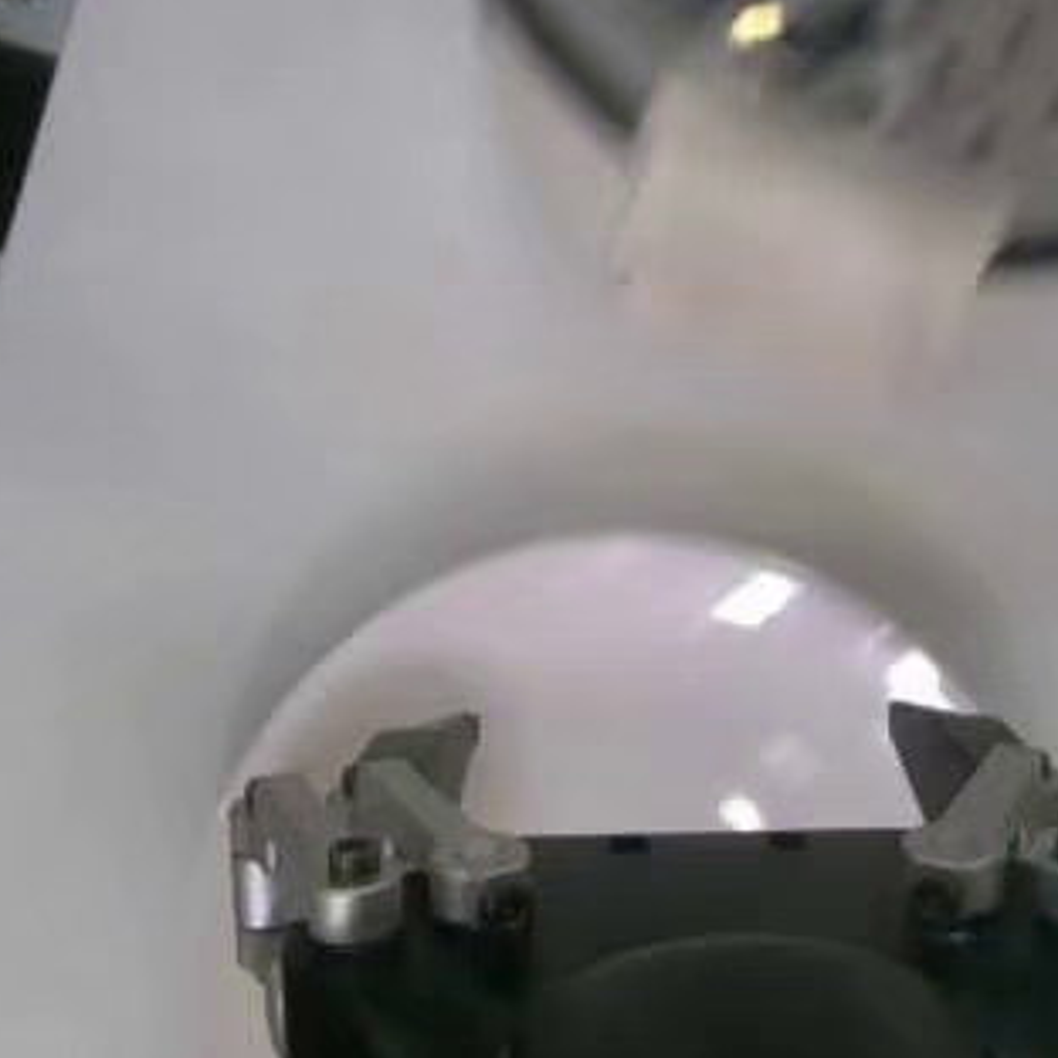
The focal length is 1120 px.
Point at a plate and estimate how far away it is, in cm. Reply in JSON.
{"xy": [588, 666], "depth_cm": 42.4}
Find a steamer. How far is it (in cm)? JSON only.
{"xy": [927, 52], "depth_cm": 31.1}
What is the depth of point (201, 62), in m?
0.443
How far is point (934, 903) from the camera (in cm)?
15.4
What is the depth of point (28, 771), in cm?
41.2
